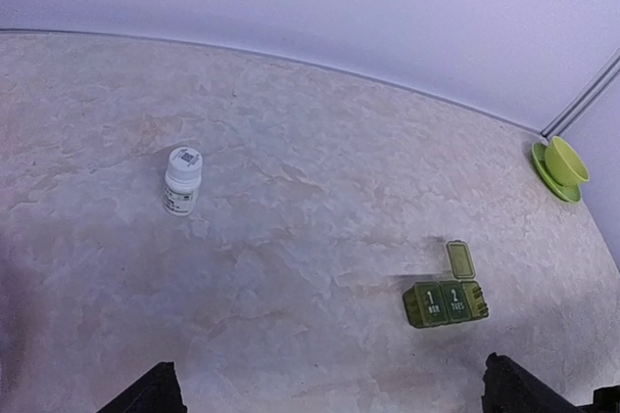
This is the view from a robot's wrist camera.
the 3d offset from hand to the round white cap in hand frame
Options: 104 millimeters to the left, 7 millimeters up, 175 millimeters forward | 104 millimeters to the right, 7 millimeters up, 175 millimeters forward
104 millimeters to the left, 7 millimeters up, 175 millimeters forward
